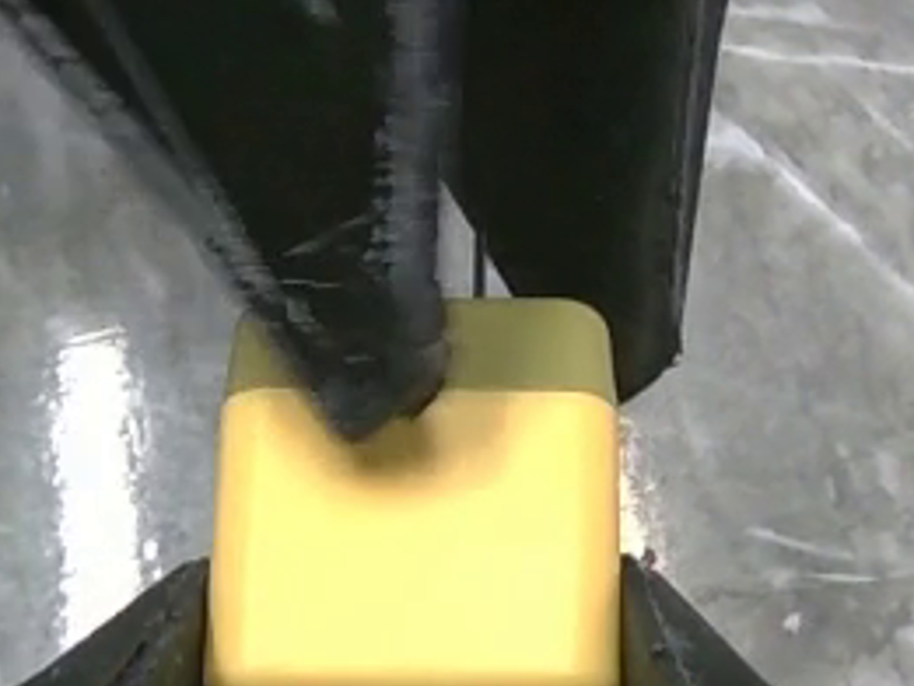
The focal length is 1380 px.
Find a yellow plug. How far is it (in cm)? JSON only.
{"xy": [418, 582], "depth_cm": 13.1}
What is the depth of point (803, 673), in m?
0.310
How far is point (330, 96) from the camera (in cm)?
12.1
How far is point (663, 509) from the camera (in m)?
0.321
